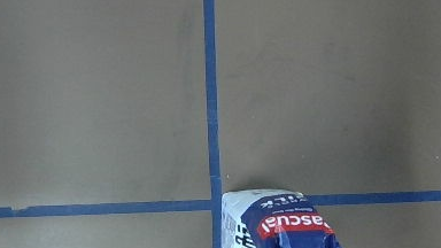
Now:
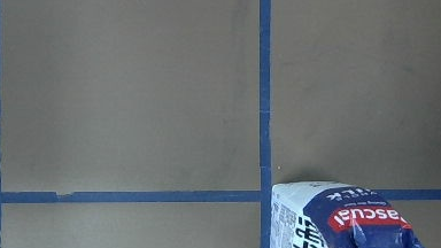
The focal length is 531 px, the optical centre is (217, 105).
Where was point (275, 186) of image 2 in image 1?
[225, 195]
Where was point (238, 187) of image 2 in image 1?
[189, 197]
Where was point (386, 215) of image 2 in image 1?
[310, 221]
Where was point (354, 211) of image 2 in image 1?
[280, 218]
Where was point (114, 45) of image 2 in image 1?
[64, 62]
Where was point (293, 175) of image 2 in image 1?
[242, 183]
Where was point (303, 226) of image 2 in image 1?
[241, 234]
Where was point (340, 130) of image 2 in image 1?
[286, 138]
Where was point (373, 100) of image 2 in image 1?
[317, 108]
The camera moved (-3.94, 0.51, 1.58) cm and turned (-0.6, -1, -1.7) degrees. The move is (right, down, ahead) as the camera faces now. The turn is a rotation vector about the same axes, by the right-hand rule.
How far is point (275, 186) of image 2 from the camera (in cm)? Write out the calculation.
Match in image 1: (225, 195)
Lens distortion: small
Without the rotation = (225, 195) rotated by (0.6, 1, 1.7) degrees = (232, 190)
Parallax in x = 232 - 275 = -43 px
Pixels from centre = 232 - 217 = 15 px
Depth = (focal length × move right - pixels from centre × move ahead) / parallax = (531 × (-3.94) - 15 × 1.58) / (-43) = (-2092.14 - 23.7) / (-43) = -2115.84 / (-43) = 49.2 cm
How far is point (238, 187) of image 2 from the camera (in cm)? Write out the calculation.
Match in image 1: (189, 197)
Lens distortion: small
Without the rotation = (189, 197) rotated by (0.6, 1, 1.7) degrees = (196, 190)
Parallax in x = 196 - 238 = -42 px
Pixels from centre = 196 - 217 = -21 px
Depth = (focal length × move right - pixels from centre × move ahead) / parallax = (531 × (-3.94) - (-21) × 1.58) / (-42) = (-2092.14 - (-33.18)) / (-42) = -2058.96 / (-42) = 49.0 cm
